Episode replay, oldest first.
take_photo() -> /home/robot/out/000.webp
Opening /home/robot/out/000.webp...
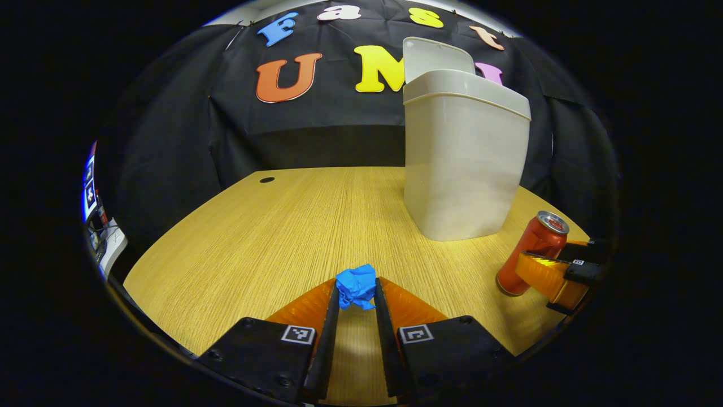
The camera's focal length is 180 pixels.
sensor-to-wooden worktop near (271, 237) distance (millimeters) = 264
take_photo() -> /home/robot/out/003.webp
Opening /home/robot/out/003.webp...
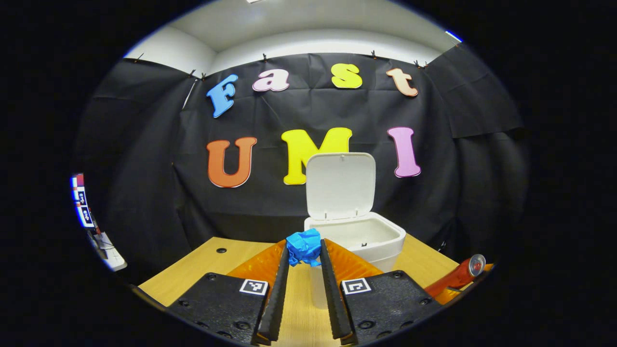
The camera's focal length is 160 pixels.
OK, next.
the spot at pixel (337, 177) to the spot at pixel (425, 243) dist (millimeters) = 762
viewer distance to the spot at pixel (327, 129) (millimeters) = 709
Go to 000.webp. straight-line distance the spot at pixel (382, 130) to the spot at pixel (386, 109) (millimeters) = 99
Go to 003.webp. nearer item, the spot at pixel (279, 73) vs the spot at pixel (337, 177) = spot at pixel (337, 177)
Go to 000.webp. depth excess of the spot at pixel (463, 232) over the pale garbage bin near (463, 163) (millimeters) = 52
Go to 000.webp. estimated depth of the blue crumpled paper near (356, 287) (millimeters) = 131
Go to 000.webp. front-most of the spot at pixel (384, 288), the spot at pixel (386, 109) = spot at pixel (384, 288)
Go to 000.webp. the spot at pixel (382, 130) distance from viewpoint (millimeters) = 586
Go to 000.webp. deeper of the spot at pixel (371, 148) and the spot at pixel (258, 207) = spot at pixel (371, 148)
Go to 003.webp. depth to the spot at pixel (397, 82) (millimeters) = 660
